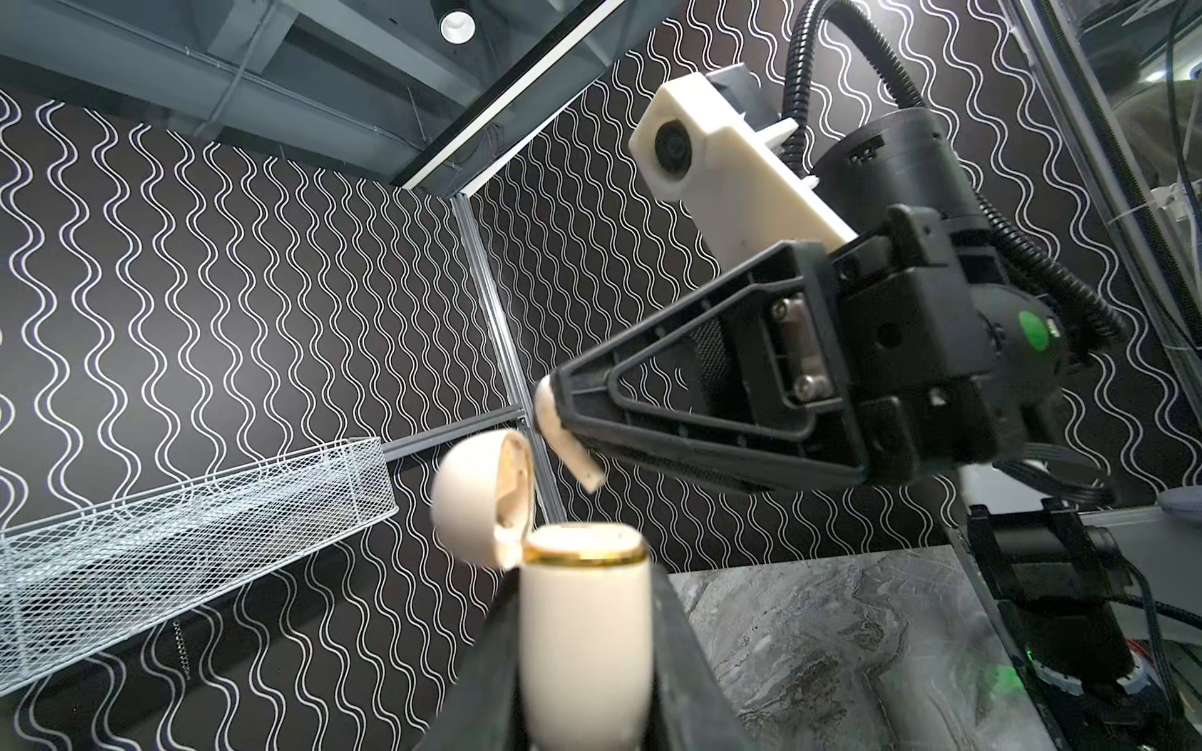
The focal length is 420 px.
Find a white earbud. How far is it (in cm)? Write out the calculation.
Location: (568, 439)
Edge pixels: (535, 389), (594, 492)
Size in the image = √((594 - 535)² + (492 - 389)²) = 119 px
True size ≈ 3.0 cm
Depth = focal length · true size / size in the image = 420 · 3.0 / 119 = 10.6 cm
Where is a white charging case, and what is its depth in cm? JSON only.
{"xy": [586, 624], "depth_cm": 6.1}
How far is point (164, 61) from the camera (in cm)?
204.7
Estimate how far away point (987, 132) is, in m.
0.583
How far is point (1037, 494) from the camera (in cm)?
34.4
